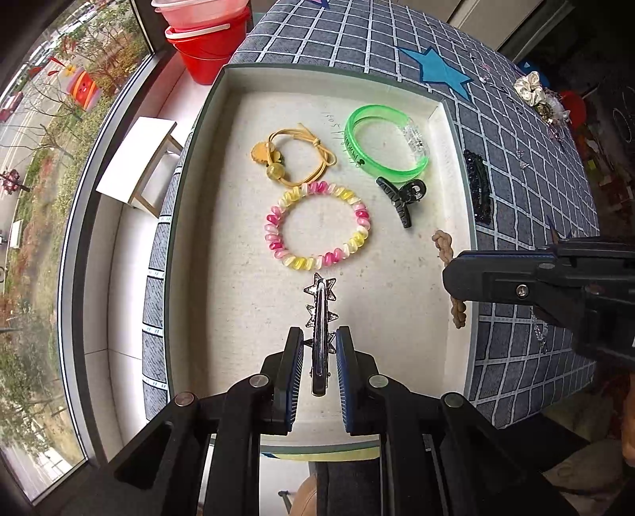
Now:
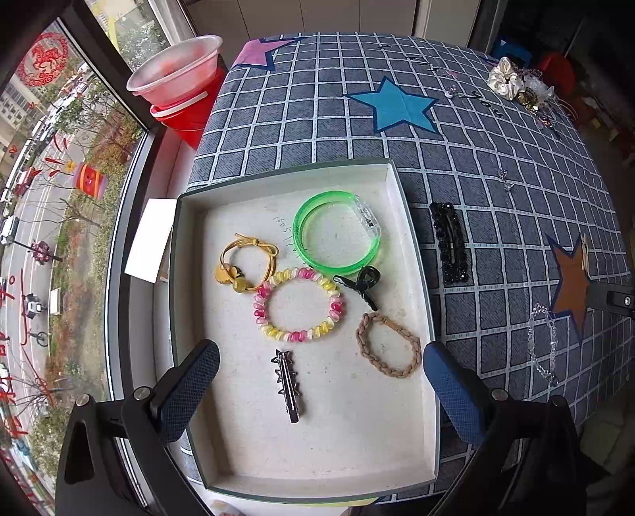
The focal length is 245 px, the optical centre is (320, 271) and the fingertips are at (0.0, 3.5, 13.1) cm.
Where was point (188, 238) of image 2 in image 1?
[217, 113]
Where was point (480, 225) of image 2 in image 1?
[500, 184]
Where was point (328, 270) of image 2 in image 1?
[377, 168]
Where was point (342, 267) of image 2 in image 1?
[391, 170]
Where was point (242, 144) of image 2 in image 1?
[292, 51]
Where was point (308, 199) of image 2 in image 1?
[363, 106]
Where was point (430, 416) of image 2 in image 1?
[459, 348]
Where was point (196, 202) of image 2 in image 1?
[238, 79]
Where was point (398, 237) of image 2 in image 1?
[437, 165]
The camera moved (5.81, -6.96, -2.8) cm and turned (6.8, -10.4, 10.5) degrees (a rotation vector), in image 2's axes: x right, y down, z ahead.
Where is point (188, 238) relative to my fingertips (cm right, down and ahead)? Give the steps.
In image 1: (217, 113)
Lens distortion: too large to triangulate
Depth: about 22.4 cm
Right of the camera: about -13.5 cm
Down from the camera: about -3.3 cm
From the fingertips = (right, down, depth) - fingertips = (-13.5, -3.3, 22.4) - (0.0, 3.5, 13.1) = (-13.5, -6.8, 9.3) cm
Between the fingers? no
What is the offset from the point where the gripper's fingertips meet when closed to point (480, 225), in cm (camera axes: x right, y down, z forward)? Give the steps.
In image 1: (500, 184)
Lens distortion: too large to triangulate
Depth: about 21.8 cm
Right of the camera: about 17.1 cm
Down from the camera: about -4.9 cm
From the fingertips = (right, down, depth) - fingertips = (17.1, -4.9, 21.8) - (0.0, 3.5, 13.1) = (17.1, -8.4, 8.7) cm
Between the fingers? no
